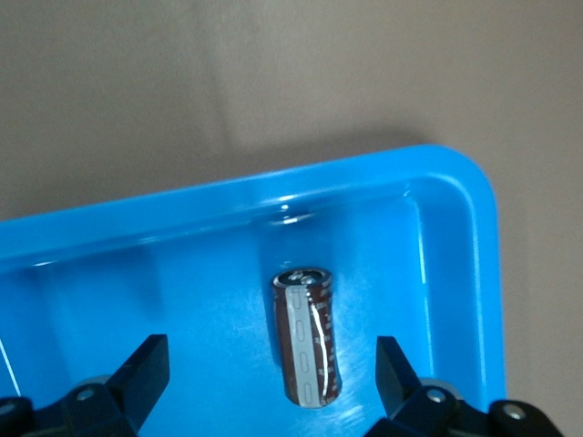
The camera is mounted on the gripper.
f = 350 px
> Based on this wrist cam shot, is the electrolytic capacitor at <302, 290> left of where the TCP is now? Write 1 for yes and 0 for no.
0
